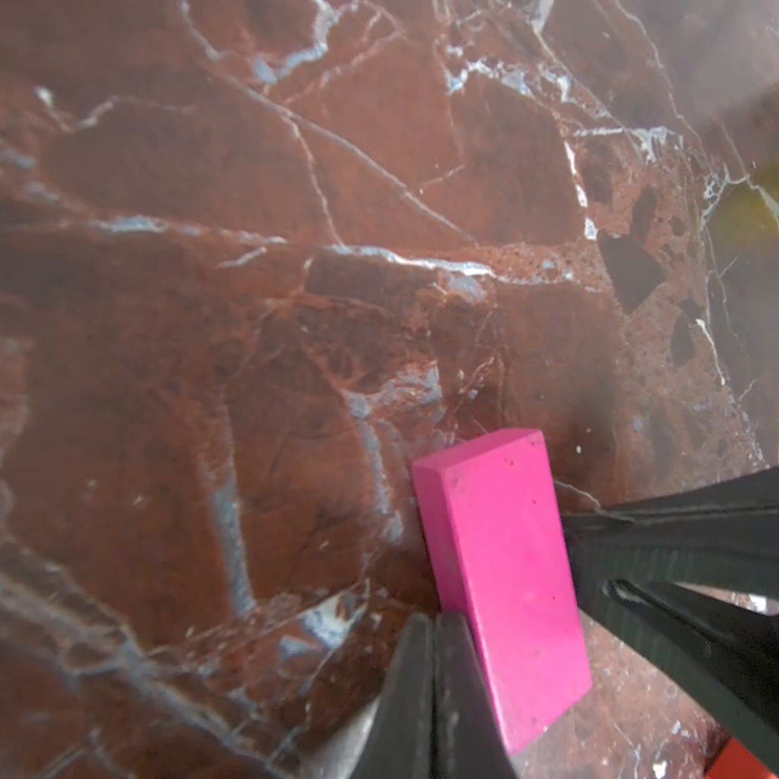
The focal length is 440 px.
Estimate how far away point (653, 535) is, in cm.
9.6
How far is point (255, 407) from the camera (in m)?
0.085
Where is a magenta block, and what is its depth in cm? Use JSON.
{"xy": [483, 485], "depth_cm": 9.1}
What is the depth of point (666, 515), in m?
0.099
